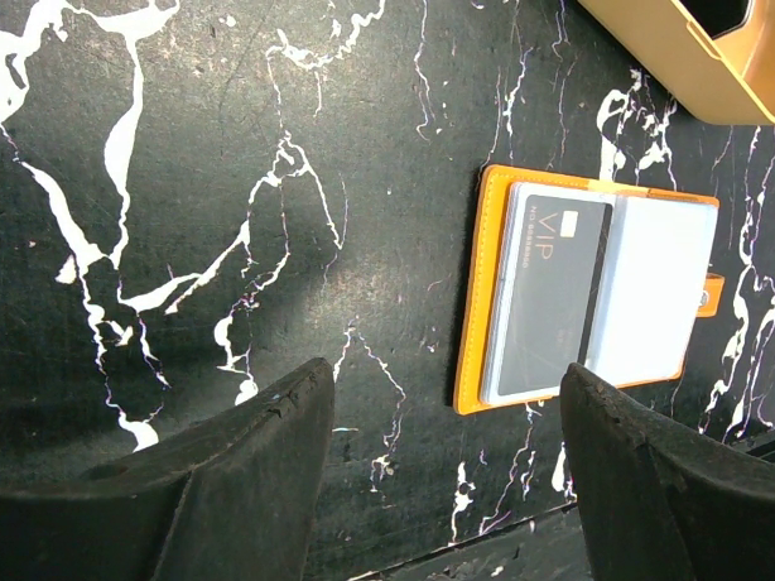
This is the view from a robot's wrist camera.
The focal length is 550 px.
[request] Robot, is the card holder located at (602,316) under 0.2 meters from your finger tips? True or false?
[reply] True.
